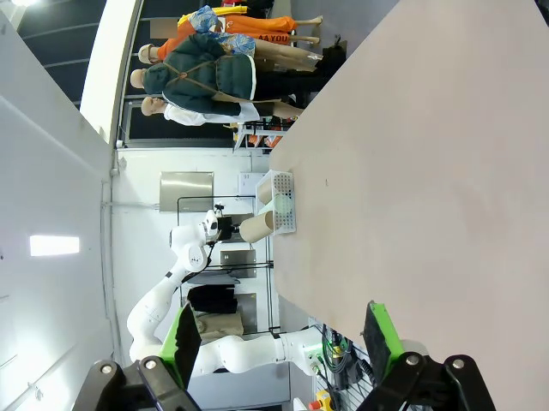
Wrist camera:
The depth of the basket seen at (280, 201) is 0.93 m.
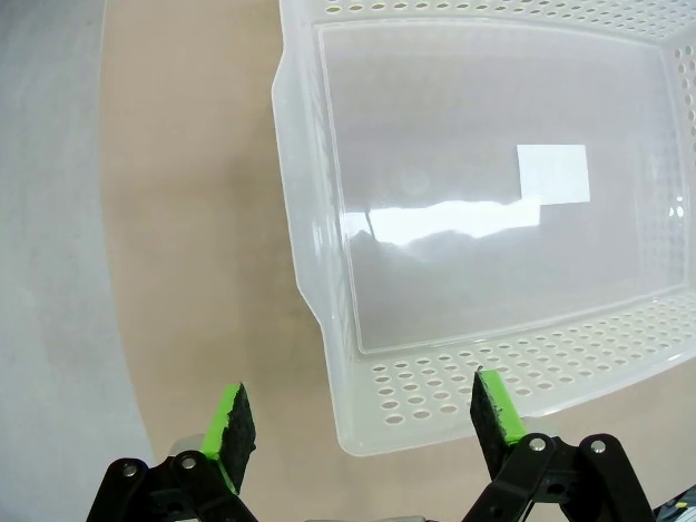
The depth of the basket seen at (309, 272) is 0.14 m.
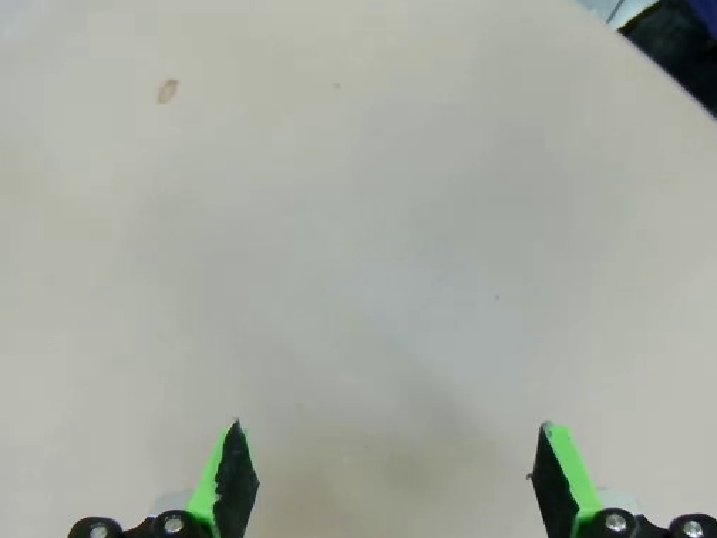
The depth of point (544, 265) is 0.27 m.
